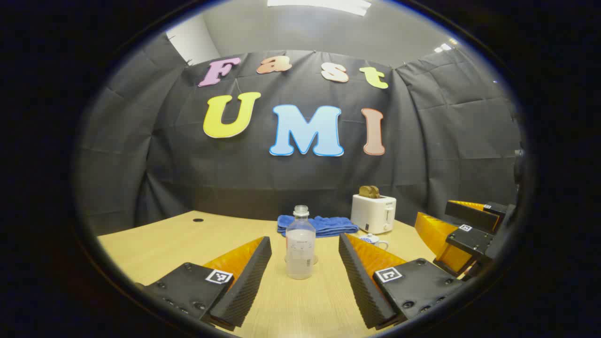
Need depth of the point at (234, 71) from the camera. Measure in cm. approximately 77.2 cm
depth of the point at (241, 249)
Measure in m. approximately 0.112 m
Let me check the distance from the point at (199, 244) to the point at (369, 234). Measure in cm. approximately 57.4 cm
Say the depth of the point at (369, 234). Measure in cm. approximately 39.0 cm
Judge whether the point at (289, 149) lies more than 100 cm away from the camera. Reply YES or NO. NO
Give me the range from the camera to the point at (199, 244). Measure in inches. approximately 15.1 in
